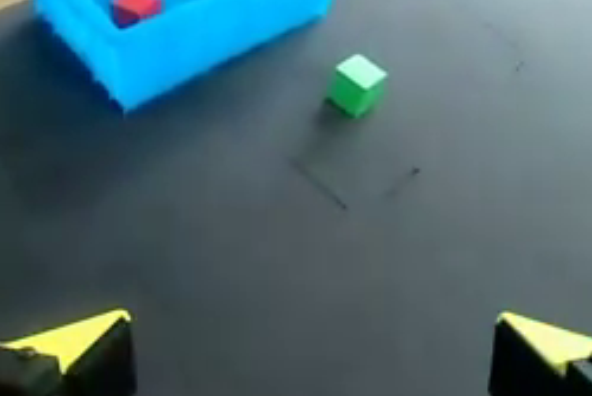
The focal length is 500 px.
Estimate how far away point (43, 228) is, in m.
0.261
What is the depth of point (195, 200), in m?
0.296
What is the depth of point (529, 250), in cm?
32.0
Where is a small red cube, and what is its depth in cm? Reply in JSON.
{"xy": [133, 3], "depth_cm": 36.0}
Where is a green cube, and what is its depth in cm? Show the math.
Position in the image: (361, 79)
Opposite edges: (343, 113), (370, 60)
Apparent size = √((370 - 343)² + (113 - 60)²) = 59 px
True size ≈ 4.5 cm
Distance from the camera = focal length · true size / apparent size = 500 · 4.5 / 59 = 38.1 cm
